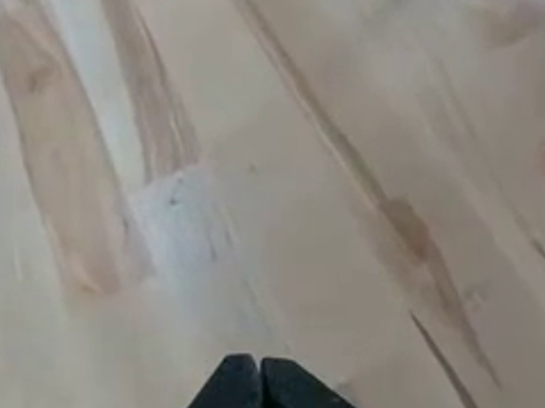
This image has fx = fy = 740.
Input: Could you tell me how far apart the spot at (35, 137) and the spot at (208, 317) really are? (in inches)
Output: 5.9
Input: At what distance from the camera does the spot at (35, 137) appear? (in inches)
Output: 15.4
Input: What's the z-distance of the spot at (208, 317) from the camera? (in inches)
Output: 12.4
